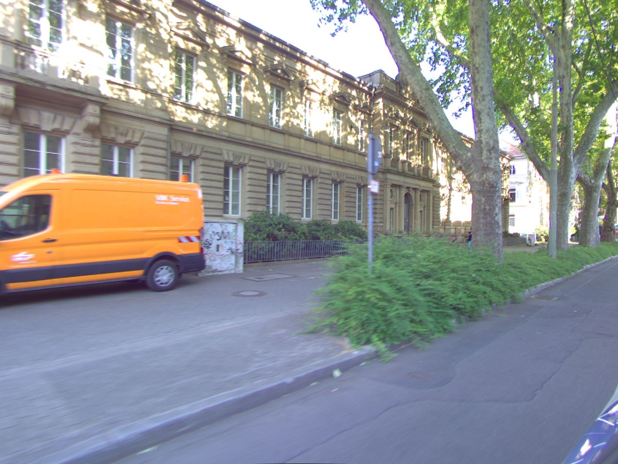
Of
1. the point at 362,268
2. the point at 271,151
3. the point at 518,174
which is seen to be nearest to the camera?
the point at 362,268

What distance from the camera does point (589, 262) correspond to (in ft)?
56.3

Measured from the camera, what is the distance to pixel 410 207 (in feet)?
94.1

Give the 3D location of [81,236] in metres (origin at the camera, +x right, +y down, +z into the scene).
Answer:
(-4.35, 0.08, 7.26)

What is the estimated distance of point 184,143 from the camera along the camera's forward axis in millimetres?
15104

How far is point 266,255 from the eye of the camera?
1488cm

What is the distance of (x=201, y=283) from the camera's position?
951 cm

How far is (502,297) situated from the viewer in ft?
25.1

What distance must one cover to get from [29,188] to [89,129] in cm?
616

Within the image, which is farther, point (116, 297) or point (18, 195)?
point (116, 297)

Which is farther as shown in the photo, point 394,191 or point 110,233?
point 394,191

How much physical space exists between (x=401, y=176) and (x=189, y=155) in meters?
15.7

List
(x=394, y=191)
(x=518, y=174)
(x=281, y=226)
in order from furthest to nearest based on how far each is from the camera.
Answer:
(x=518, y=174)
(x=394, y=191)
(x=281, y=226)

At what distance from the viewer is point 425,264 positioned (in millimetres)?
6543

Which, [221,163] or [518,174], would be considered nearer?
[221,163]

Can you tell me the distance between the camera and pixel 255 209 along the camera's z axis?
1802cm

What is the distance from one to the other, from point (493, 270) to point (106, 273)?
788 cm

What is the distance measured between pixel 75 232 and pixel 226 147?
10214 millimetres

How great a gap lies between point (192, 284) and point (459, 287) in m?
6.04

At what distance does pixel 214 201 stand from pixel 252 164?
2631 mm

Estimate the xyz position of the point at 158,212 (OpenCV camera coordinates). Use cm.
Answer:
(-331, -41, 836)

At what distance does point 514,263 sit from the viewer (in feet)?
32.6

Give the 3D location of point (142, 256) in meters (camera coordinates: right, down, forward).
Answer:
(-3.58, 0.50, 8.16)
